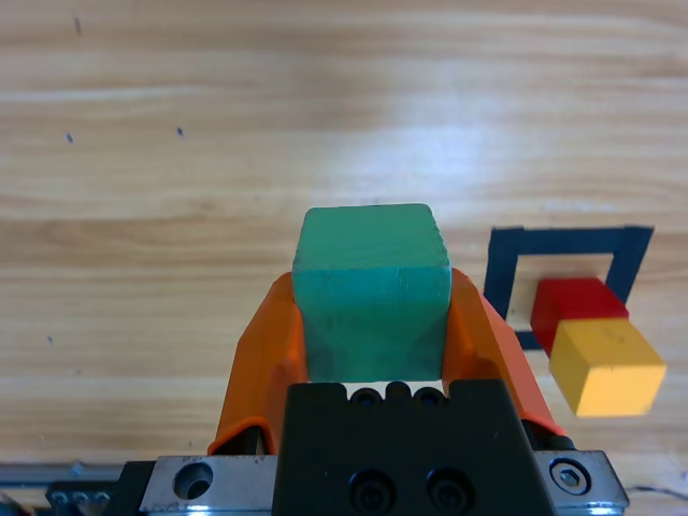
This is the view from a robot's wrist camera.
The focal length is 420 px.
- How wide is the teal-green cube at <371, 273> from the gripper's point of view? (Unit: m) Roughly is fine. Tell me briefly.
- Just about 0.04 m.
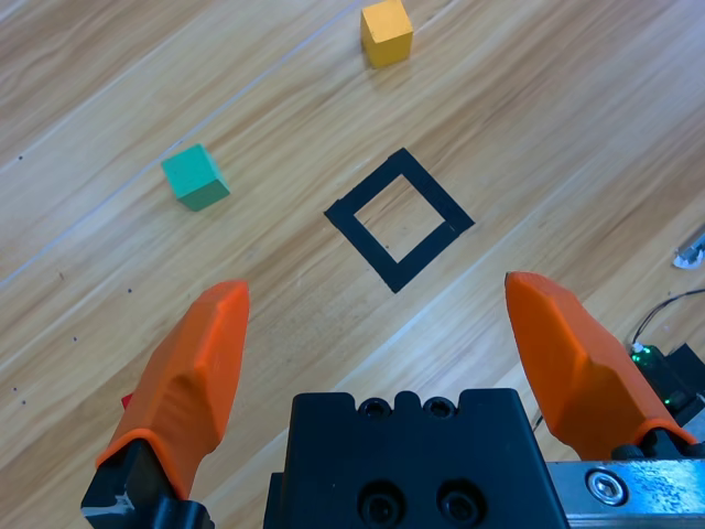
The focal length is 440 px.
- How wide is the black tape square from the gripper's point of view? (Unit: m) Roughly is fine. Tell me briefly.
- Just about 0.10 m.
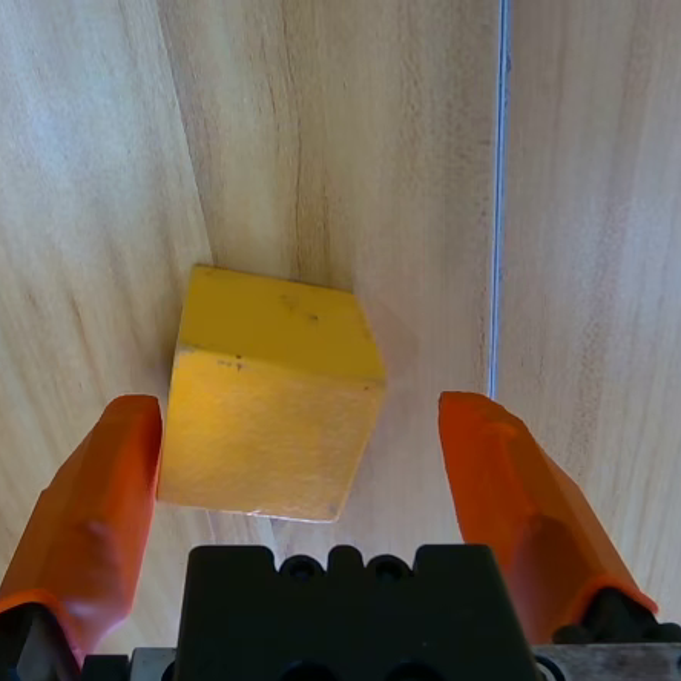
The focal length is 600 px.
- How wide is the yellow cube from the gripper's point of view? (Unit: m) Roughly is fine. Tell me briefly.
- Just about 0.04 m.
